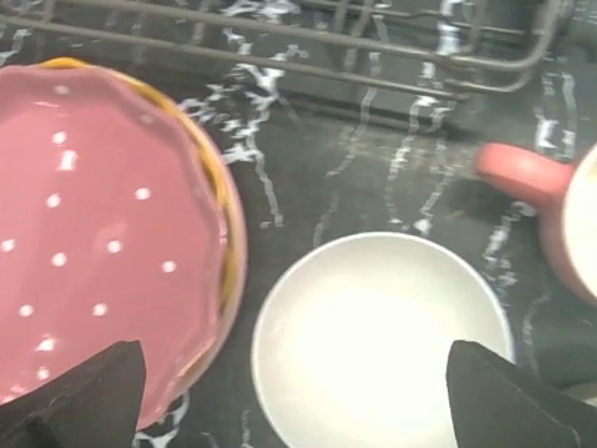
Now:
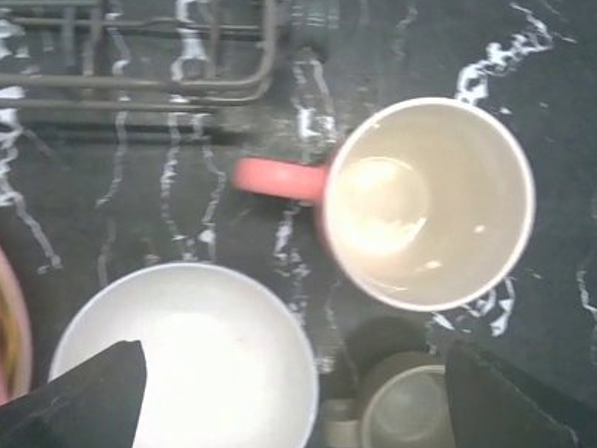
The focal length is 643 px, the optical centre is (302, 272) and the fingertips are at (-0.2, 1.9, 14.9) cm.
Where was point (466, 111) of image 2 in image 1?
out of view
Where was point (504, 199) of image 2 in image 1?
out of view
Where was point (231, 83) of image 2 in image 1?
[499, 64]
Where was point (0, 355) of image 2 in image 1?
[220, 287]
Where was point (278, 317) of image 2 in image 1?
[486, 311]
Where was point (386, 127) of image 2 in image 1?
out of view
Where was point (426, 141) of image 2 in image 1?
out of view
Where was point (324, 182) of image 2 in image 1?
[569, 179]
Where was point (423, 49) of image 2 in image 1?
out of view
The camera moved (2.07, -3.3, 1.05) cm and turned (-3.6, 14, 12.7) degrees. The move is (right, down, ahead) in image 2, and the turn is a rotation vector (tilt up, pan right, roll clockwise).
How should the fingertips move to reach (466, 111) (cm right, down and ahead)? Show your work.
Same point in image 1: out of view, so can't triangulate
Estimated depth ~ 24.4 cm
Right of the camera = (x - centre x) * depth / focal length = (466 - 302) * 24.4 / 643 = 6.2 cm
Down from the camera = (y - centre y) * depth / focal length = (111 - 272) * 24.4 / 643 = -6.1 cm
From the fingertips = (right, down, depth) - fingertips = (6.2, -6.1, 24.4) - (-0.2, 1.9, 14.9) = (6.4, -8.0, 9.5) cm
If I closed now, would that point be between the fingertips? no
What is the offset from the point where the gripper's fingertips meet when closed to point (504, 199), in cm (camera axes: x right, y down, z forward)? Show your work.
Same point in image 1: out of view, so can't triangulate
Estimated depth ~ 26.3 cm
Right of the camera = (x - centre x) * depth / focal length = (504 - 302) * 26.3 / 643 = 8.3 cm
Down from the camera = (y - centre y) * depth / focal length = (199 - 272) * 26.3 / 643 = -3.0 cm
From the fingertips = (right, down, depth) - fingertips = (8.3, -3.0, 26.3) - (-0.2, 1.9, 14.9) = (8.5, -4.9, 11.4) cm
If I closed now, would that point be between the fingertips? no
